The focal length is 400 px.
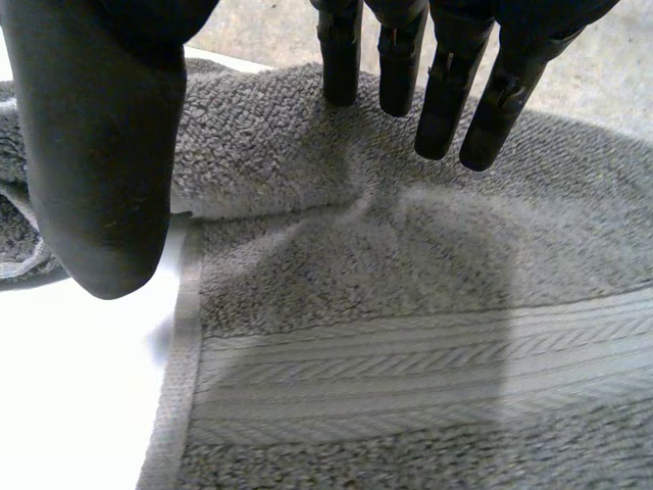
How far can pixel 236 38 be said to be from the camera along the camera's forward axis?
0.762 metres

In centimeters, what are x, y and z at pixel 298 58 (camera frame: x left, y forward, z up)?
(4.4, 72.5, 33.1)

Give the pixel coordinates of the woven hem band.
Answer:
(407, 378)

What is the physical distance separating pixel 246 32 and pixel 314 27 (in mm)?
143

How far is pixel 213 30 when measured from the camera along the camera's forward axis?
2.542 feet

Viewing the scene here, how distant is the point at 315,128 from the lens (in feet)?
0.591

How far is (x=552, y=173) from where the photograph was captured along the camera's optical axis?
6.98 inches

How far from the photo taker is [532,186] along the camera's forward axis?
0.176m

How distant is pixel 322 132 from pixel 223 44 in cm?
71.1

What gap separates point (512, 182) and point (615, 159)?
47 millimetres

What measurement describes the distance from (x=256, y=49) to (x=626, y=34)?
22.76 inches

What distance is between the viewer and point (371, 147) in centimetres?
19.0

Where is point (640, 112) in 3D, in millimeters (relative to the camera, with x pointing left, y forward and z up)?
(-435, 546, 177)

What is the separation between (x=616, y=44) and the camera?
0.529m

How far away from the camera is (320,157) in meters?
0.181
